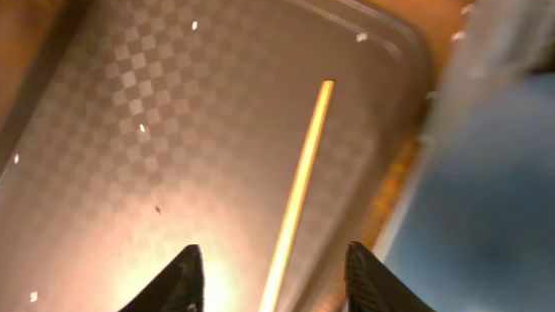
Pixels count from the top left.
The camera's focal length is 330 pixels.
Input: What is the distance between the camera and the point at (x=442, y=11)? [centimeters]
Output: 25.1 centimeters
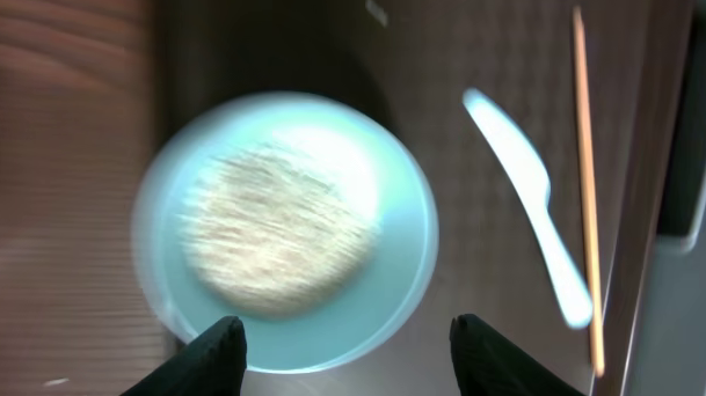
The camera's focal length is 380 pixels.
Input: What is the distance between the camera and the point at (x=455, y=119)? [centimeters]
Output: 21.2 centimeters
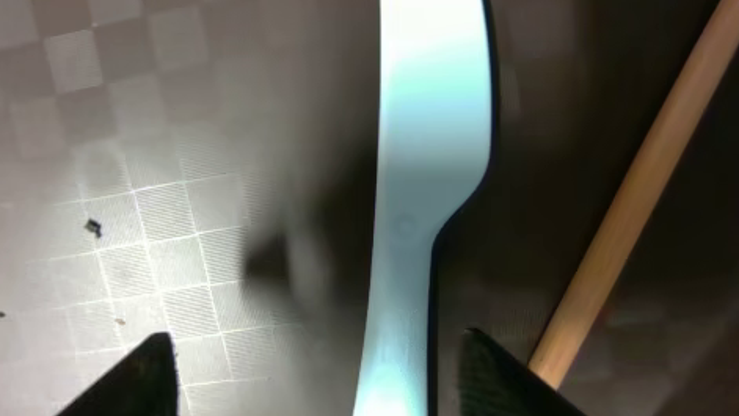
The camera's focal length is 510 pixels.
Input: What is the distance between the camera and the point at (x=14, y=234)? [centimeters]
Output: 11.2 centimeters
